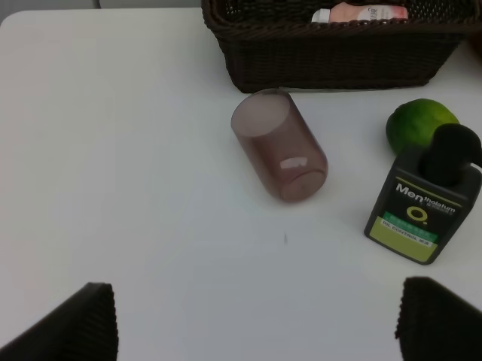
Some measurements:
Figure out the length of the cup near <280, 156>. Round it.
4in

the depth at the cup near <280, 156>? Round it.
16in

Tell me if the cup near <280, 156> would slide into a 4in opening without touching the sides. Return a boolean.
True

